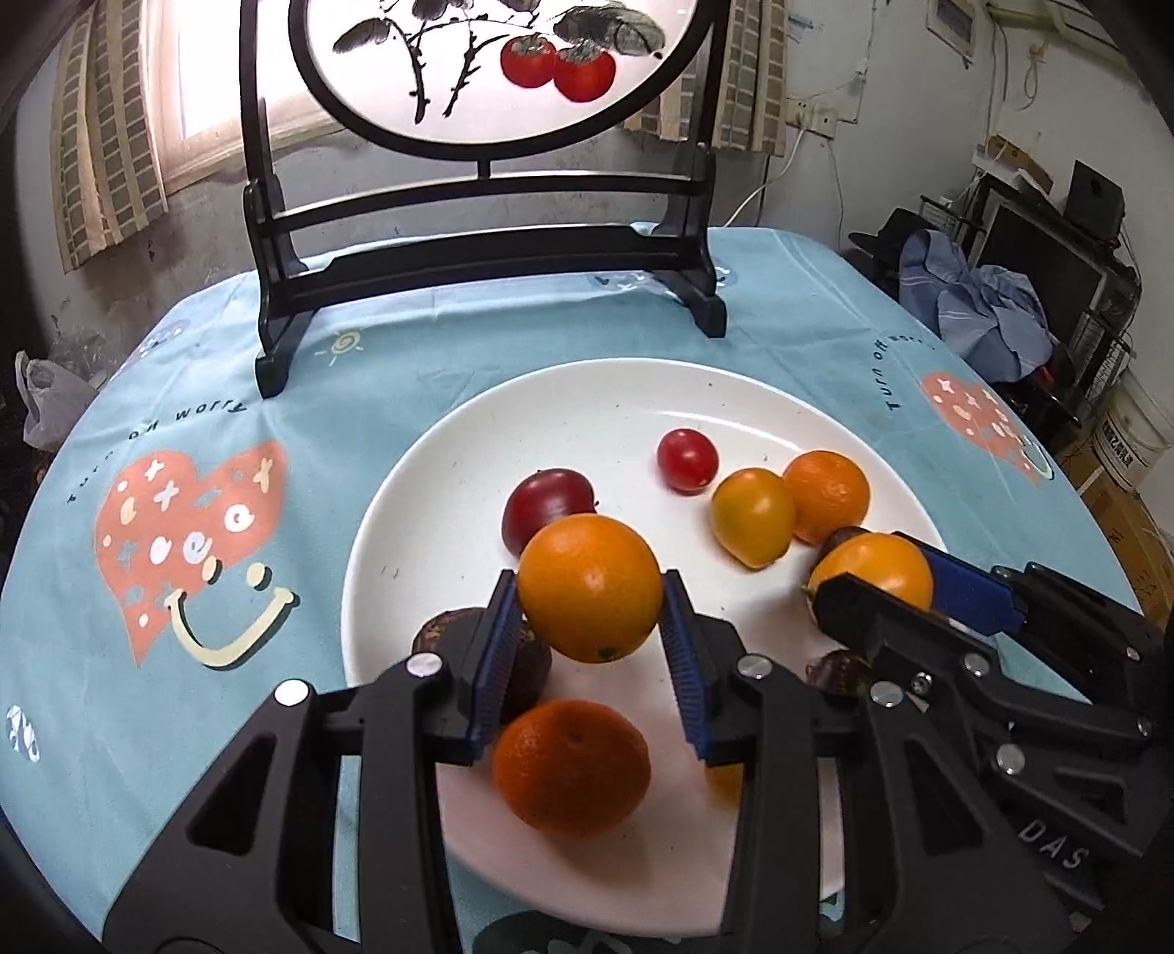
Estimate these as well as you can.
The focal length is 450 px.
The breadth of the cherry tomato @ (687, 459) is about 29 mm.
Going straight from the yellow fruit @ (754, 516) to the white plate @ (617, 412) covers 96 mm.
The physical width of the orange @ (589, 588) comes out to 35 mm.
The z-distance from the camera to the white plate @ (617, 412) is 237 mm.
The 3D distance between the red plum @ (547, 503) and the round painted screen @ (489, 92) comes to 282 mm.
